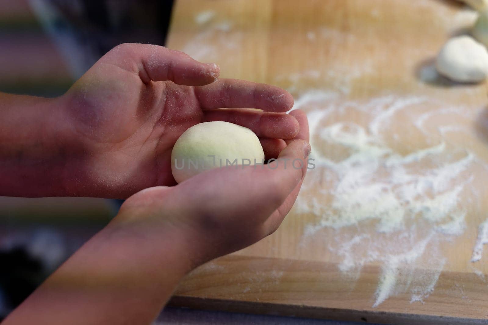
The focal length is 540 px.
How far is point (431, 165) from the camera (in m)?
0.472
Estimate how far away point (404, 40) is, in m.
0.571
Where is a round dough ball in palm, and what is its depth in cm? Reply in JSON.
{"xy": [214, 149], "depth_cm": 39.4}
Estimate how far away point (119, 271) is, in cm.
32.1
